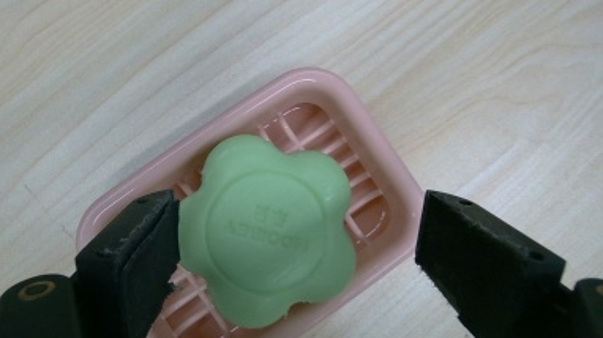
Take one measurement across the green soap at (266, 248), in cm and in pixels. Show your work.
Real size: about 6.1 cm
Edge pixels: (258, 138), (272, 322)
Size in pixels = sqrt((272 - 258)^2 + (322 - 138)^2) = 185 px
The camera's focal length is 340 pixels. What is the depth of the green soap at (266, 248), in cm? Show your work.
Depth = focal length * real size / size in pixels = 340 * 6.1 / 185 = 11.2 cm
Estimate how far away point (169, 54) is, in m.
0.162
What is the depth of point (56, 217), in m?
0.158
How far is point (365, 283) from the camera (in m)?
0.129
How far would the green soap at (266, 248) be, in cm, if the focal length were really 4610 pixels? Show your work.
Depth = focal length * real size / size in pixels = 4610 * 6.1 / 185 = 152.0 cm
